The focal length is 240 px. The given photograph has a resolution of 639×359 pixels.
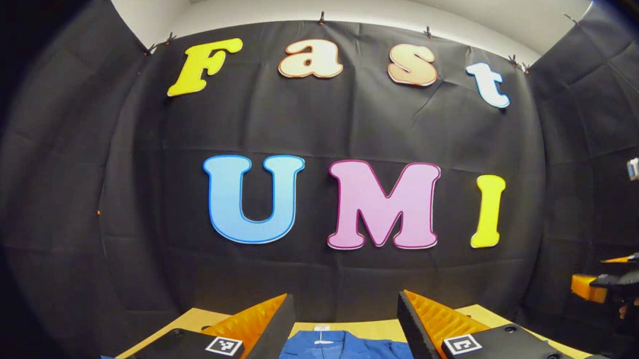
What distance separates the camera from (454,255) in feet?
2.194

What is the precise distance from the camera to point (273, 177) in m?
0.729

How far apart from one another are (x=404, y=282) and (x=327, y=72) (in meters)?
0.876

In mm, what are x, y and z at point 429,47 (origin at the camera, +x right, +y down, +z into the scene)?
(443, -662, 768)

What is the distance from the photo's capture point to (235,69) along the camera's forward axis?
0.785m

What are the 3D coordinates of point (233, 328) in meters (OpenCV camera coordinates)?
(-0.045, 0.081, 0.087)

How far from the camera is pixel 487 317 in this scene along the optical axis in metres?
0.522

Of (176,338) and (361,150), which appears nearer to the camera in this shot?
(176,338)

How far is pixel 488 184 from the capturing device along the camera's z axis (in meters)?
0.678

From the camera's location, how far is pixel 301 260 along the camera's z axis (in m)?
0.710

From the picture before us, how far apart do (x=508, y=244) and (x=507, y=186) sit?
0.863 ft

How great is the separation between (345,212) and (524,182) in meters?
0.734

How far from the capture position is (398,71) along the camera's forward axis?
2.518 feet

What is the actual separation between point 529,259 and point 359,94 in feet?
3.333

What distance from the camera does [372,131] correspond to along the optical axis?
0.734 m

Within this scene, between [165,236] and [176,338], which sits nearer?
[176,338]

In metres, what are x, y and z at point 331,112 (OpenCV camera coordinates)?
(0.037, -0.251, 0.744)

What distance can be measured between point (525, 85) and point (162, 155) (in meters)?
1.628

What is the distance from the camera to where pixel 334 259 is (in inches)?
27.73

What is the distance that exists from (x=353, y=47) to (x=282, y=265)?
0.934m

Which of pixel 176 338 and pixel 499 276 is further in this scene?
pixel 499 276
